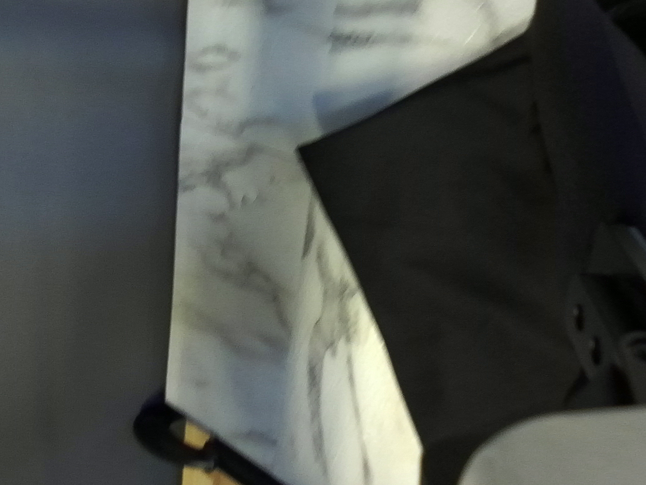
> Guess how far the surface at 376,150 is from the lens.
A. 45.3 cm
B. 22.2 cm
A
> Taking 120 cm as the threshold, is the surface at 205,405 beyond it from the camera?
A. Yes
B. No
B
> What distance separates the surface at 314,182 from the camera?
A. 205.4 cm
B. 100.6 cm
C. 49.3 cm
C
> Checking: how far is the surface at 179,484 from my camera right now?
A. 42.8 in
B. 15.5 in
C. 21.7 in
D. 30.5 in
D
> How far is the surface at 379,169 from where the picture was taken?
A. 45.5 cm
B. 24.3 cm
A
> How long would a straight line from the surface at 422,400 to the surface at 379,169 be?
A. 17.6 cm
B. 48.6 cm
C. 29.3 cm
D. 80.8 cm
A
